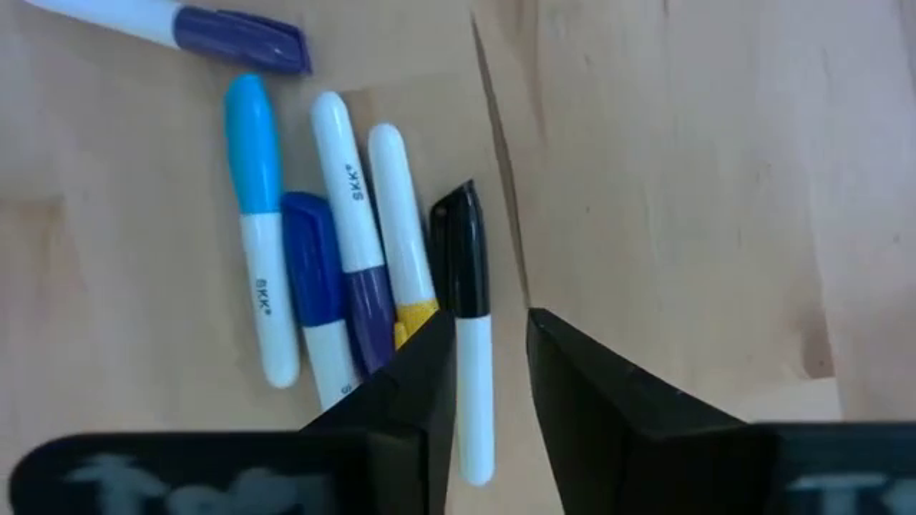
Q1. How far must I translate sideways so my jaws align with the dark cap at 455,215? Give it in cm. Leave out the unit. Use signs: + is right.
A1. -1.0

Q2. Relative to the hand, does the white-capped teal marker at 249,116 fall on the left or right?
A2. left

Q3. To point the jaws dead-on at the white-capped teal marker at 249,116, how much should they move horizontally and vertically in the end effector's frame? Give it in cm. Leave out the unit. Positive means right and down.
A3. (-6.7, -4.7)

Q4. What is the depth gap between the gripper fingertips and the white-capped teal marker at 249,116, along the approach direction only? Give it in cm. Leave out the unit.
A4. 3.7

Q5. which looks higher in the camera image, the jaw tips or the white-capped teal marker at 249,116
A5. the white-capped teal marker at 249,116

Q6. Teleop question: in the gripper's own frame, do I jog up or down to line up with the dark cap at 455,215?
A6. up

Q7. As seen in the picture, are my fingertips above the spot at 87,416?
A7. yes

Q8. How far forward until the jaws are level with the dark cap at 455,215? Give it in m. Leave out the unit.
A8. 0.030

